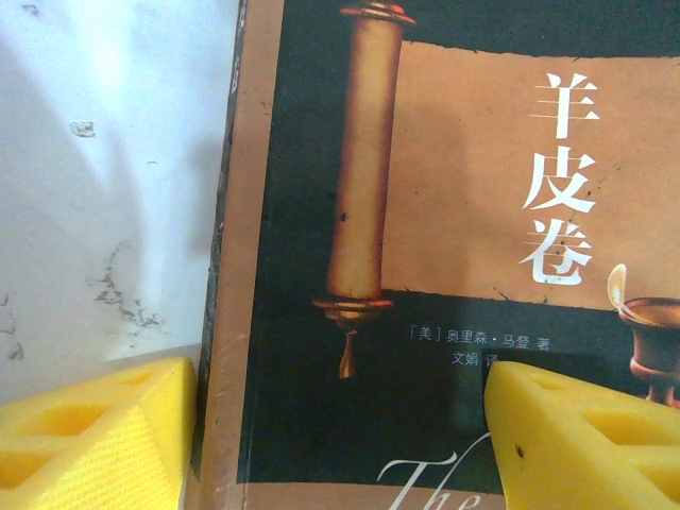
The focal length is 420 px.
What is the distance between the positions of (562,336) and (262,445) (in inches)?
2.77

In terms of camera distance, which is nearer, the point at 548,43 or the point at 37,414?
the point at 37,414

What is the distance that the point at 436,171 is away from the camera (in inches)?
3.67

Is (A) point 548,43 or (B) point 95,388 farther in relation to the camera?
(A) point 548,43

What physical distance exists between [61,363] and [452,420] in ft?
0.27

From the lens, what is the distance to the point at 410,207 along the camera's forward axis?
0.09m

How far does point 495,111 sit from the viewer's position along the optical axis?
9.5 cm

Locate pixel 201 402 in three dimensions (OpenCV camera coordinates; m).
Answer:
(-0.030, 0.032, 0.090)

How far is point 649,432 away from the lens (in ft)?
0.22

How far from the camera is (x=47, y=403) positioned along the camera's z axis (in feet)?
0.23

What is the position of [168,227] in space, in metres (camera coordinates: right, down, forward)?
(-0.037, -0.005, 0.089)

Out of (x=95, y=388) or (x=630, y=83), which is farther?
(x=630, y=83)

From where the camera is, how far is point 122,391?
75mm

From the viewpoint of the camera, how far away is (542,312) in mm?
94

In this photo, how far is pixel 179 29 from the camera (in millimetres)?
89

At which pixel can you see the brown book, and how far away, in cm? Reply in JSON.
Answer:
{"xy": [446, 213], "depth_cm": 9.3}

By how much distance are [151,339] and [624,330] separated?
0.346ft

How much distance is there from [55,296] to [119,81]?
4.4 centimetres
